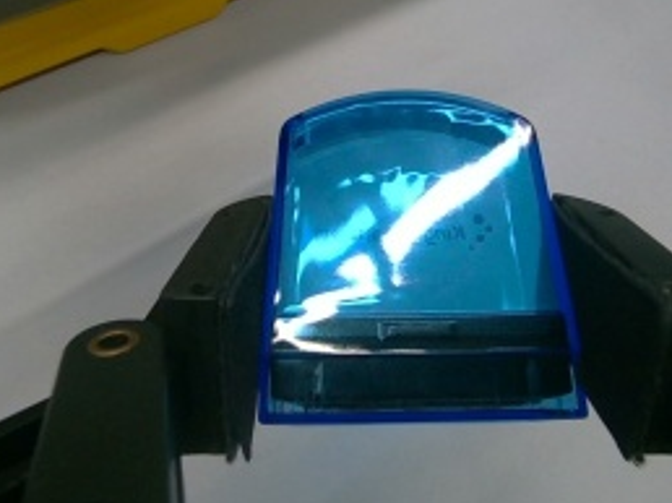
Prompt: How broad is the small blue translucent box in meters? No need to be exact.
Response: ~0.05 m.

